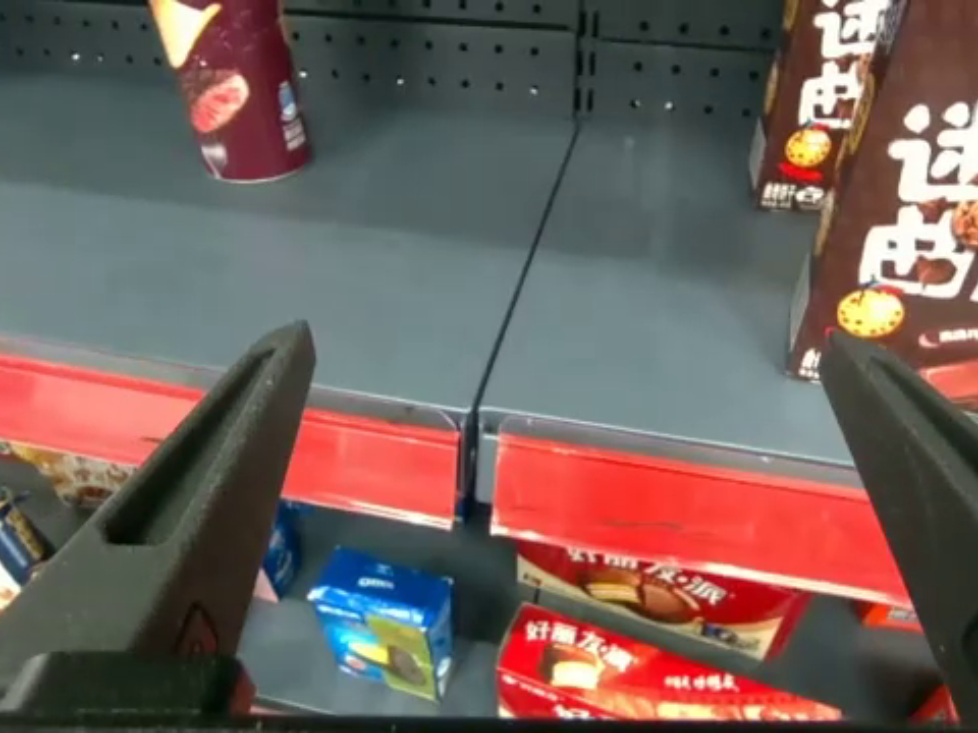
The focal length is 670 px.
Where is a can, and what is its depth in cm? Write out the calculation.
Position in the image: (223, 37)
Opposite edges: (183, 96), (293, 72)
Apparent size = √((293 − 183)² + (96 − 72)²) = 113 px
Physical size ≈ 5.8 cm
Distance = focal length × physical size ÷ apparent size = 670 × 5.8 ÷ 113 = 34.4 cm
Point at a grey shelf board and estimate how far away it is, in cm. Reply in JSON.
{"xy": [642, 349], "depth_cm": 27.3}
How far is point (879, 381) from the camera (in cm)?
10.5
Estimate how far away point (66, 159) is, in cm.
40.6
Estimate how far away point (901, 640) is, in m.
0.54
